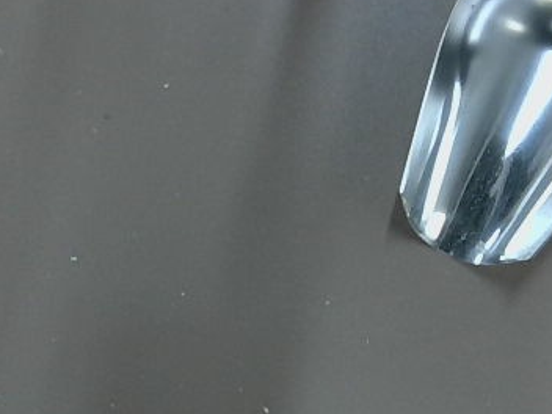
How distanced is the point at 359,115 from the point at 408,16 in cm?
5.6

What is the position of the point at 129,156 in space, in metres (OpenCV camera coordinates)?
(-0.072, -0.025, 0.364)

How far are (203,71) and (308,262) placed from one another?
0.357 ft

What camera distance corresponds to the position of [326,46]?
1.202 ft

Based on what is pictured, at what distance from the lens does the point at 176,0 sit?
1.232 ft

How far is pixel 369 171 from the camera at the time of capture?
1.163 feet

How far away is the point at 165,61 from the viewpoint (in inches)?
14.59

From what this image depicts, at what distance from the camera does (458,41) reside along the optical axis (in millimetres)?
325

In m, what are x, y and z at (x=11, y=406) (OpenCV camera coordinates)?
(-0.125, 0.095, 0.348)

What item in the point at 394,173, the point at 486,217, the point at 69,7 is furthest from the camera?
the point at 69,7

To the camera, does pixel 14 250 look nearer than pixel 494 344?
No

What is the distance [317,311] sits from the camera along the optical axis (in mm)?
345

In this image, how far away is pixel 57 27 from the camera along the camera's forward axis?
14.85 inches

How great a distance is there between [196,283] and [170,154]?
0.065 m

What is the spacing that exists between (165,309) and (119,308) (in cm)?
2.2

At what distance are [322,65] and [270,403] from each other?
0.168 meters

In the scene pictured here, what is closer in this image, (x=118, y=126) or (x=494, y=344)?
(x=494, y=344)

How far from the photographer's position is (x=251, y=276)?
350mm

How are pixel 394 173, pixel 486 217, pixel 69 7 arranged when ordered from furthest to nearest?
1. pixel 69 7
2. pixel 394 173
3. pixel 486 217

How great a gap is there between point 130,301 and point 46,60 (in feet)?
0.421

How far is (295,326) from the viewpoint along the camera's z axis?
34.5cm

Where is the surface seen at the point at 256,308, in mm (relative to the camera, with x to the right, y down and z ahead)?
(-9, 49, 348)
